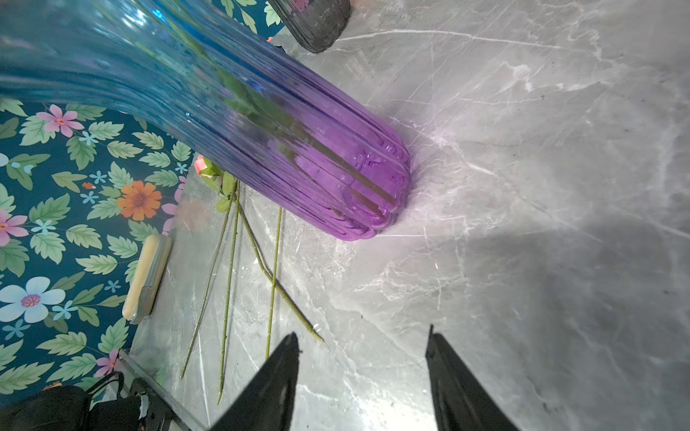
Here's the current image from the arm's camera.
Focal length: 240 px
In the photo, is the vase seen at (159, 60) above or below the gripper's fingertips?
In the photo, the vase seen at (159, 60) is above the gripper's fingertips.
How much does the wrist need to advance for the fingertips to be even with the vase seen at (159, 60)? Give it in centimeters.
8.1 centimeters forward.
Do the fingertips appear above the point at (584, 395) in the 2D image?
Yes.
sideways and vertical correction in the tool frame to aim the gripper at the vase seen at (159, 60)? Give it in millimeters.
You'd move 101 millimeters left and 95 millimeters up.
